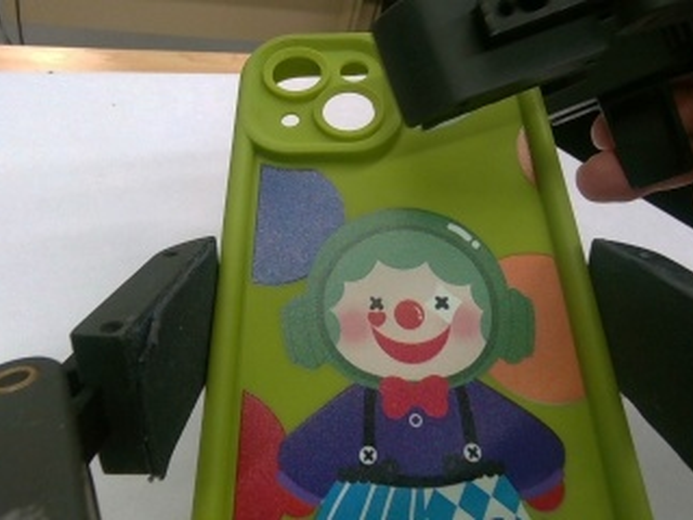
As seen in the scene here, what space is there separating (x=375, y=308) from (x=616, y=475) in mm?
49

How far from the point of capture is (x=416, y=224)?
9.4cm

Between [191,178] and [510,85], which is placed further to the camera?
[191,178]

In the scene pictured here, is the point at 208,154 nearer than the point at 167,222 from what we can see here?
No

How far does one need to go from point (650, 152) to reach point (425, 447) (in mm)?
131

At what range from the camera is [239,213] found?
0.095m

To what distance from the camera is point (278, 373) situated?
8.4cm

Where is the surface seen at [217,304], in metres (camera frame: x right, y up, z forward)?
(-0.024, -0.008, 0.089)

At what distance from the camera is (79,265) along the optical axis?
0.648 feet

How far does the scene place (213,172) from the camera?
0.275 m

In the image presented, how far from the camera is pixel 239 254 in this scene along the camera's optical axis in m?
0.092

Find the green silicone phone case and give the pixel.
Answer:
(414,326)

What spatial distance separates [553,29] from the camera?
0.283 feet

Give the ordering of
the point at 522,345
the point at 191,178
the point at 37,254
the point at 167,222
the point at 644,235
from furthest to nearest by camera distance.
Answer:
the point at 644,235, the point at 191,178, the point at 167,222, the point at 37,254, the point at 522,345

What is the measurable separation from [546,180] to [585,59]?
0.077 ft

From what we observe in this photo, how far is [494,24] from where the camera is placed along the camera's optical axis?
0.085 m

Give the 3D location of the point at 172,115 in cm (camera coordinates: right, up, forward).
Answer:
(-11.7, 9.7, 31.6)

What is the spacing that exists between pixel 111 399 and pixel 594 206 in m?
0.392
